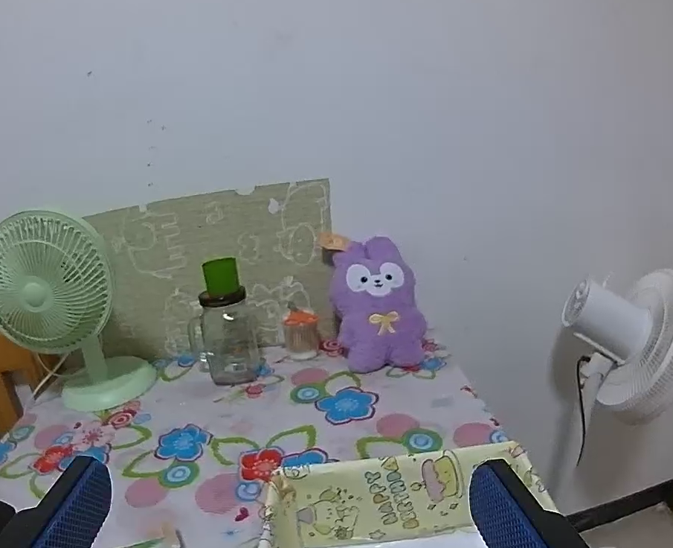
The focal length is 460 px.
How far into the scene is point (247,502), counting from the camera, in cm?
41.5
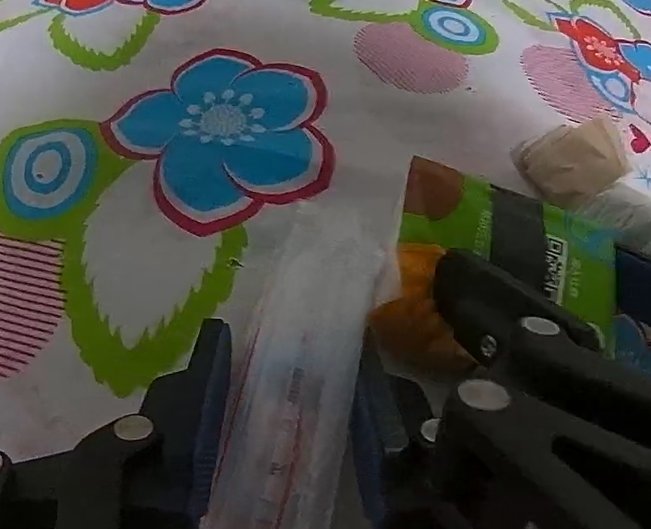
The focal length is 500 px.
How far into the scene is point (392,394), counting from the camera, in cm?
9.3
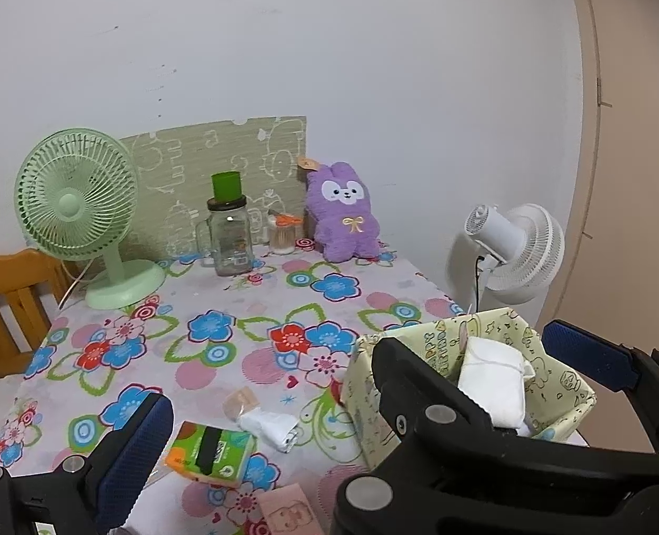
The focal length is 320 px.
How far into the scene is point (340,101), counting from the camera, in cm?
65.6
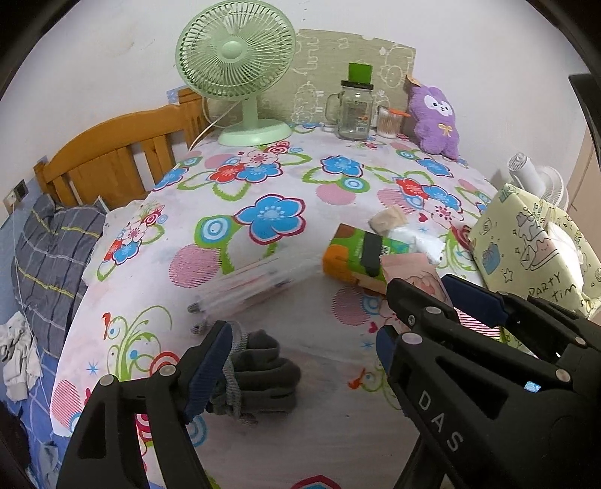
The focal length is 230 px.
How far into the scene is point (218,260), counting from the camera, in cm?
21.7
